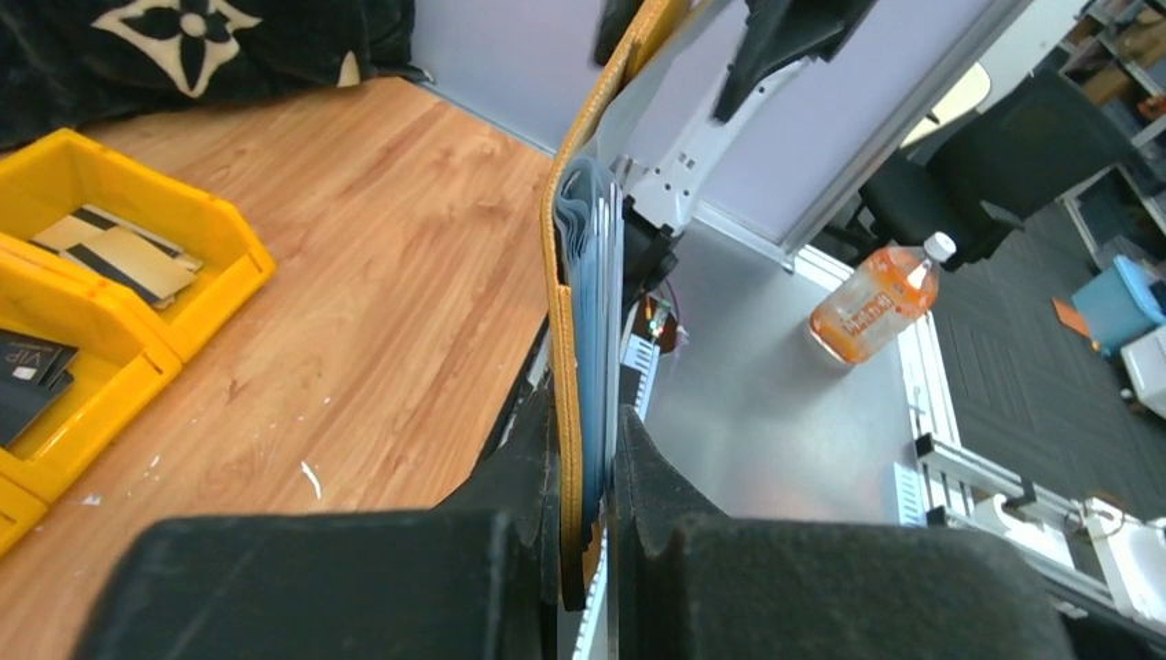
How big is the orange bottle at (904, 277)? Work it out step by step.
Physical size ≈ 20.2 cm
Opposite edges: (828, 351), (947, 236)
Size in pixels = √((947 - 828)² + (351 - 236)²) = 165 px
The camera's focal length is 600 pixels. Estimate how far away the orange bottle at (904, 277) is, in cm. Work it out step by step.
Distance = focal length · physical size / size in pixels = 600 · 20.2 / 165 = 73.5 cm
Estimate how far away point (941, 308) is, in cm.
280.6
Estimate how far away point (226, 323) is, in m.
0.51
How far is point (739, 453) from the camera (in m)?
0.66
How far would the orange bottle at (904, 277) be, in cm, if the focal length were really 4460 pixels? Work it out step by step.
Distance = focal length · physical size / size in pixels = 4460 · 20.2 / 165 = 546.0 cm
